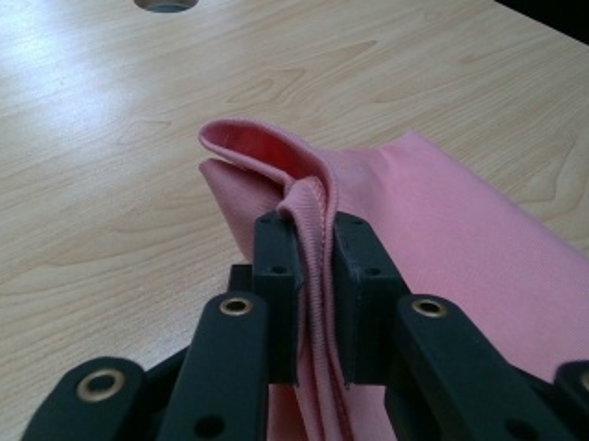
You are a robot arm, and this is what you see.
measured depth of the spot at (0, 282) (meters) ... 0.15
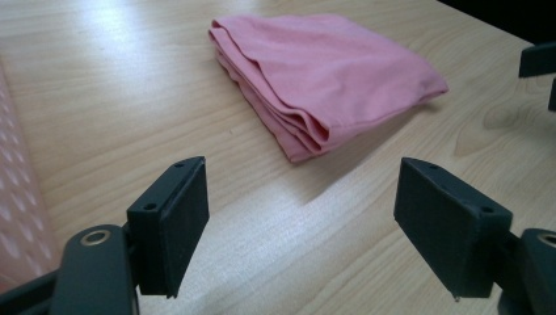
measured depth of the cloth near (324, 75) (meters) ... 0.21
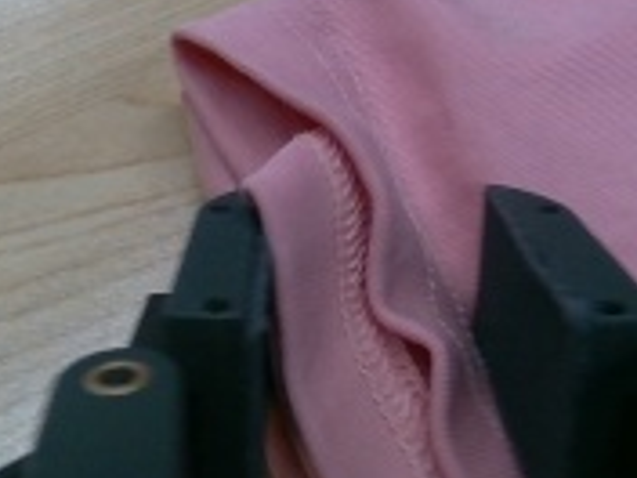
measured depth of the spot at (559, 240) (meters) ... 0.08
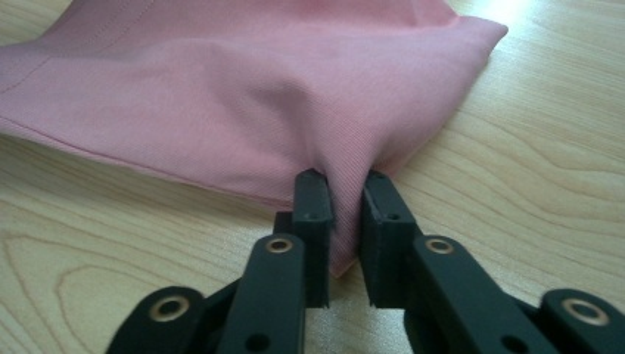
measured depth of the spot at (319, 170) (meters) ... 0.10
